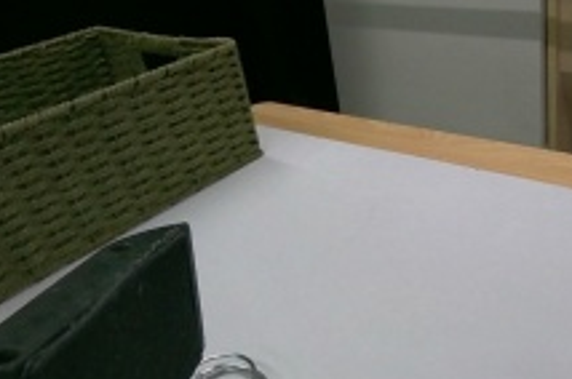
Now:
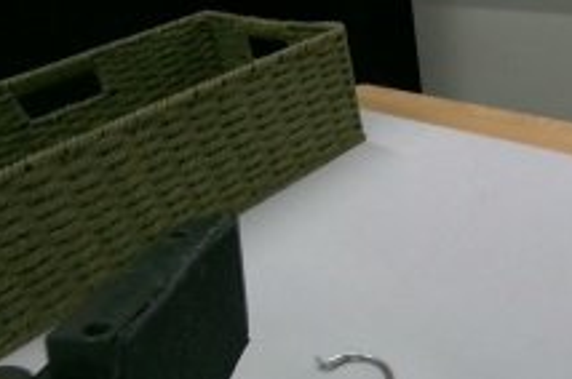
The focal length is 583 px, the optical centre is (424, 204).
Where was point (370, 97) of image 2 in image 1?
[270, 114]
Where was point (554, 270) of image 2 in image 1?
[435, 275]
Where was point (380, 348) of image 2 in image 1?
[259, 358]
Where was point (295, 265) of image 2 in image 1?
hidden
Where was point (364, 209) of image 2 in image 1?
[255, 223]
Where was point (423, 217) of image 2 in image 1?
[313, 229]
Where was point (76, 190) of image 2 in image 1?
out of view
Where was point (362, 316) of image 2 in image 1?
[243, 328]
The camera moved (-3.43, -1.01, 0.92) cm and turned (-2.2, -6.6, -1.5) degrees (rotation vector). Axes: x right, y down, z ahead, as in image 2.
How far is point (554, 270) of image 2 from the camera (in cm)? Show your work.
Match in image 1: (435, 275)
Lens distortion: small
Without the rotation = (435, 275) rotated by (2.2, 6.6, 1.5) degrees = (501, 254)
Parallax in x = 501 - 554 = -53 px
Pixels from centre = 501 - 424 = 77 px
Depth = (focal length * move right - pixels from centre * move ahead) / parallax = (583 * (-3.43) - 77 * 0.92) / (-53) = (-1999.69 - 70.84) / (-53) = -2070.53 / (-53) = 39.1 cm
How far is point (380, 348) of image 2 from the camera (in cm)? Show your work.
Match in image 1: (259, 358)
Lens distortion: small
Without the rotation = (259, 358) rotated by (2.2, 6.6, 1.5) degrees = (327, 327)
Parallax in x = 327 - 380 = -53 px
Pixels from centre = 327 - 424 = -97 px
Depth = (focal length * move right - pixels from centre * move ahead) / parallax = (583 * (-3.43) - (-97) * 0.92) / (-53) = (-1999.69 - (-89.24)) / (-53) = -1910.45 / (-53) = 36.0 cm
